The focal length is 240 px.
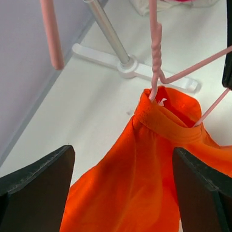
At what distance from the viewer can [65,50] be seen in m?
0.732

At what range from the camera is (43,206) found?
0.336 ft

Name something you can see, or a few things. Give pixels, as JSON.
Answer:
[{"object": "shirt", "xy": [133, 200]}]

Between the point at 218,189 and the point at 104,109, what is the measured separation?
0.564 metres

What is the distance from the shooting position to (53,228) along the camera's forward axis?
11.4cm

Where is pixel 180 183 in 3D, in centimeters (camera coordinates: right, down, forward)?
(3.5, 3.7, 12.5)

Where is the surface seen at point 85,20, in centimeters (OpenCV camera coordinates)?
(-9.3, -29.2, 74.2)

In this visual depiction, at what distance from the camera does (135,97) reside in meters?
0.615

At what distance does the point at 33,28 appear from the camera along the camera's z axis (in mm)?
619

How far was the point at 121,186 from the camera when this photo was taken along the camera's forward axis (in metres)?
0.182

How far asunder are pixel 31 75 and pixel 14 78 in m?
0.049

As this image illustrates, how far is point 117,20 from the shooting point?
704mm

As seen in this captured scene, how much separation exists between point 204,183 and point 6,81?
25.00 inches

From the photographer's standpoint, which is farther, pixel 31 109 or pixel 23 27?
pixel 31 109

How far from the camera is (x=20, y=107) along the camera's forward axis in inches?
27.56

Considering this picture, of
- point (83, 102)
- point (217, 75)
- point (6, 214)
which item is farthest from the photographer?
point (83, 102)

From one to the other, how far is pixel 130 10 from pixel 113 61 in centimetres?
17.6

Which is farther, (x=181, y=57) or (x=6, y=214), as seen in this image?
(x=181, y=57)
